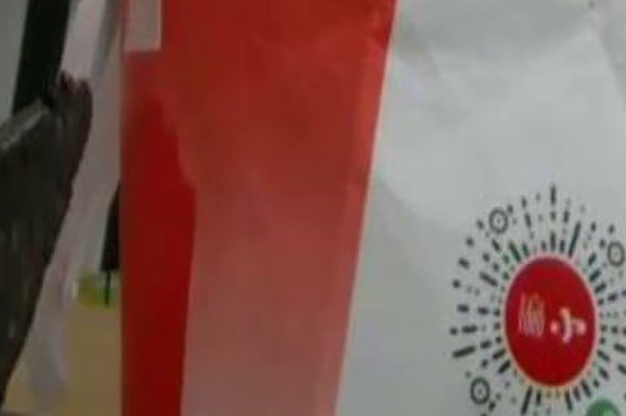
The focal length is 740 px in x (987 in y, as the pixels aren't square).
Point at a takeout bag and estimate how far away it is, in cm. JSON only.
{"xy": [438, 252], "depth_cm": 17.1}
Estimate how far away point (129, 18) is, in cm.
23.9
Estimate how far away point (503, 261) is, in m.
0.17
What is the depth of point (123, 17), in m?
0.24
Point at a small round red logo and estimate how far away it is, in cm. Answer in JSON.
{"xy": [549, 321], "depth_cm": 17.0}
